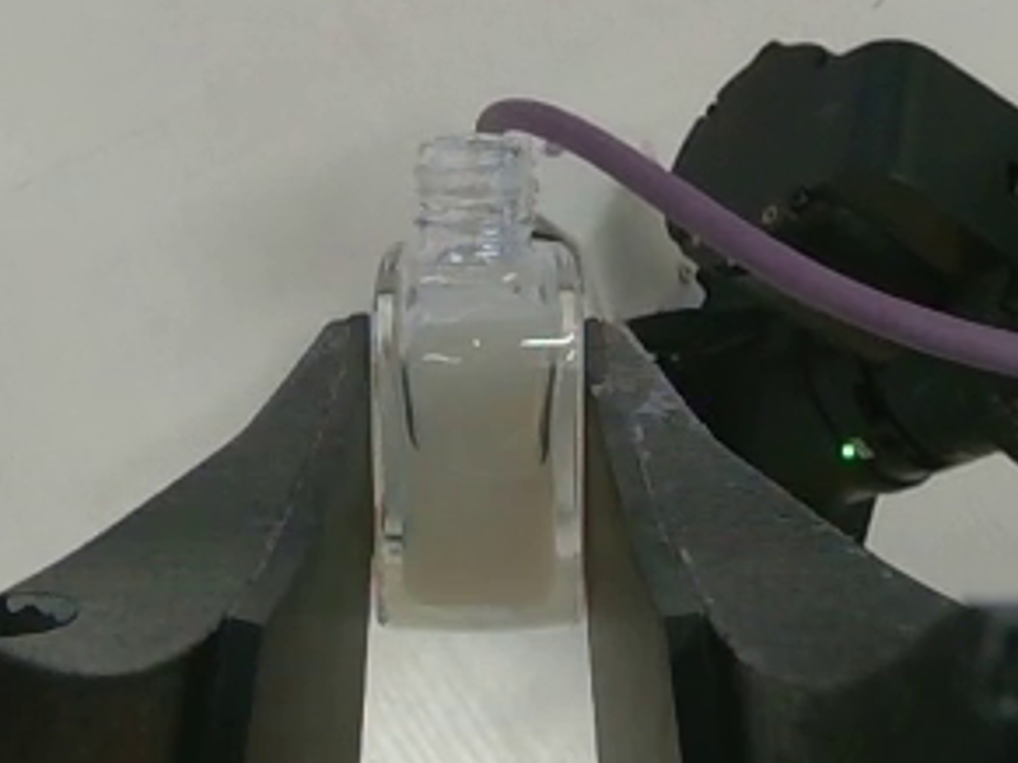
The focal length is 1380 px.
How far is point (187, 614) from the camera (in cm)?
7.4
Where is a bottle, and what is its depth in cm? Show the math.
Pixel: (477, 302)
Edge pixels: (479, 138), (479, 624)
Apparent span = 624 - 138 = 486 px
Actual span ~ 4.7 cm
Depth = focal length * actual span / apparent span = 1380 * 4.7 / 486 = 13.3 cm
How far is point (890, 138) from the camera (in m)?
0.28
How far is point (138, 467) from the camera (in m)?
0.48
